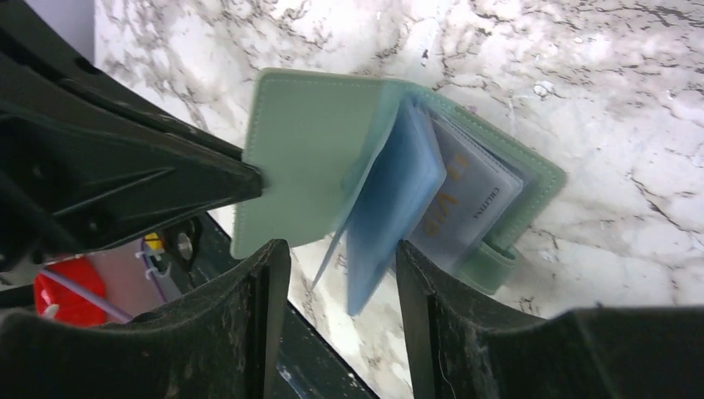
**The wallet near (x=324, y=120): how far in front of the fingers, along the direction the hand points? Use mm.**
Roughly 47 mm ahead of the tips.

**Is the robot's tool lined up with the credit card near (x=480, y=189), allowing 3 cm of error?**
no

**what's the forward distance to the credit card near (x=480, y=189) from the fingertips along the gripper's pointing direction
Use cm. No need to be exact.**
Around 2 cm forward.

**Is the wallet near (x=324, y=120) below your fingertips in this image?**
No.

